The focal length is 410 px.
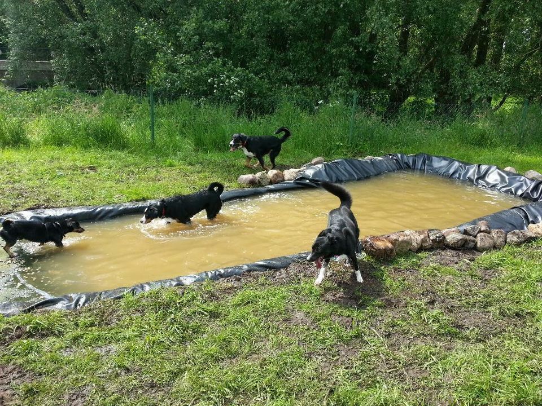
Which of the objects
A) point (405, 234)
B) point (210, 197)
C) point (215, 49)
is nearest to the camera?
point (405, 234)

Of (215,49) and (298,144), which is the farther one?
(215,49)

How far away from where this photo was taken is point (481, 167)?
9.35m

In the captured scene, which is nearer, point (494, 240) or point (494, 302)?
point (494, 302)

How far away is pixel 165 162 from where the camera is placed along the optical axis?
9344mm

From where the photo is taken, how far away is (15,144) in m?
9.91

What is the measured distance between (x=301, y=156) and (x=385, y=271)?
6.12 meters

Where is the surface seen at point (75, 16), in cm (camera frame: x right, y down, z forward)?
(-929, -888, 1969)

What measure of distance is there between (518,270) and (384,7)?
1224 centimetres

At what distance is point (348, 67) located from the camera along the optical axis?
53.4 feet

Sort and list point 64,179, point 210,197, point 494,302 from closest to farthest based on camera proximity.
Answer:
point 494,302
point 210,197
point 64,179

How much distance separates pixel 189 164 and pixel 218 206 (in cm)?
317

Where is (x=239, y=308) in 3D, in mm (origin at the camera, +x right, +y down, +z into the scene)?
(-303, 1025, 4016)

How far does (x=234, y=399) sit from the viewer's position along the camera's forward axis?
298cm

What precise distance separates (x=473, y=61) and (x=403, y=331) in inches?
629

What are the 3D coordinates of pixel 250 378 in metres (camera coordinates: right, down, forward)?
(-0.16, 1.33, 3.15)

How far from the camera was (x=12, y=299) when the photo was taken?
14.3 feet

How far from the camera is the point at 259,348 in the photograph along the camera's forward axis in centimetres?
350

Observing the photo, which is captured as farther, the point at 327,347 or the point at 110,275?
the point at 110,275

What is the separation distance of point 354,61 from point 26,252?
1422 centimetres

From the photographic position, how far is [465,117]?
521 inches

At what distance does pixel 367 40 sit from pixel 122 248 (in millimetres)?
13215

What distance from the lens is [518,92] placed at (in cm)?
1608
